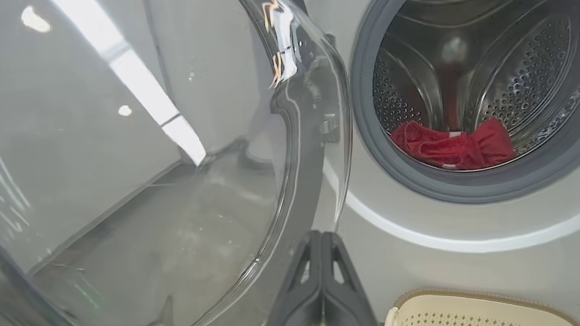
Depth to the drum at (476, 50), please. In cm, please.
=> 62.4
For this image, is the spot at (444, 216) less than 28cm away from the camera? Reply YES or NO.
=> NO
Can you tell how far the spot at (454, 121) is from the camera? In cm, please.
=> 69.9
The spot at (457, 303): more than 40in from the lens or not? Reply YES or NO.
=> NO
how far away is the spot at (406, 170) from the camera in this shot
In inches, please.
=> 17.4
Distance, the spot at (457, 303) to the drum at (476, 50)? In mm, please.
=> 473
